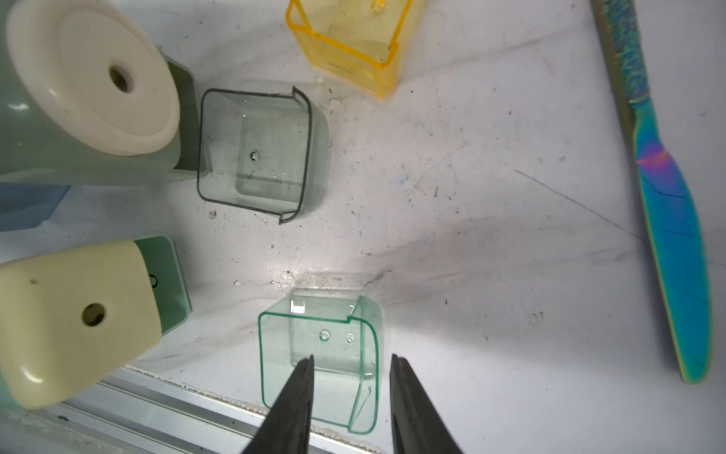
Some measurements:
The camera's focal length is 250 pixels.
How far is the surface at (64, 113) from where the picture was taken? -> I'd say 3.1 inches.
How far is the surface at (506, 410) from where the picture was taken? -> I'd say 5.6 inches.
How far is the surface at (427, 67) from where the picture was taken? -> I'd say 5.0 inches.
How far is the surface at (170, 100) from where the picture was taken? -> I'd say 4.4 inches.
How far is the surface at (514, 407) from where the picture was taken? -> I'd say 5.5 inches.
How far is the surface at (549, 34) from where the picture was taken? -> I'd say 4.6 inches.
